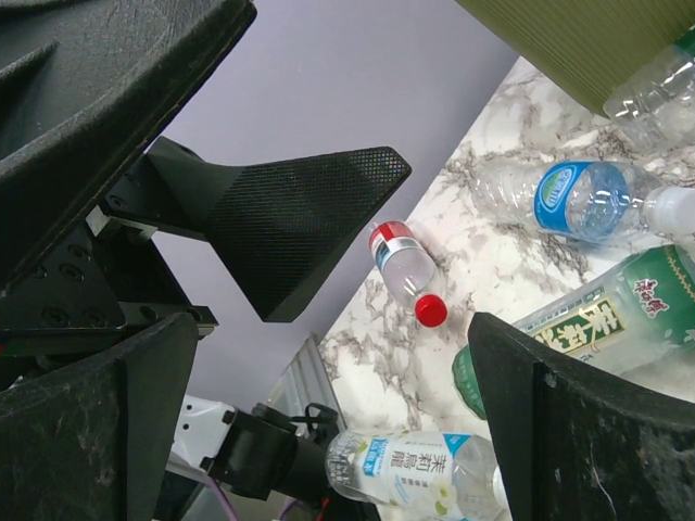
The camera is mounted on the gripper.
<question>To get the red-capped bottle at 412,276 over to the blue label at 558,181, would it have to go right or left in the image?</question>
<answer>right</answer>
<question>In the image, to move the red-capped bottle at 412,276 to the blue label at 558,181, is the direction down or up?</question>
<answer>up</answer>
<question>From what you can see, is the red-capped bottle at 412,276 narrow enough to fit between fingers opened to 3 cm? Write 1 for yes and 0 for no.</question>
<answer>0</answer>
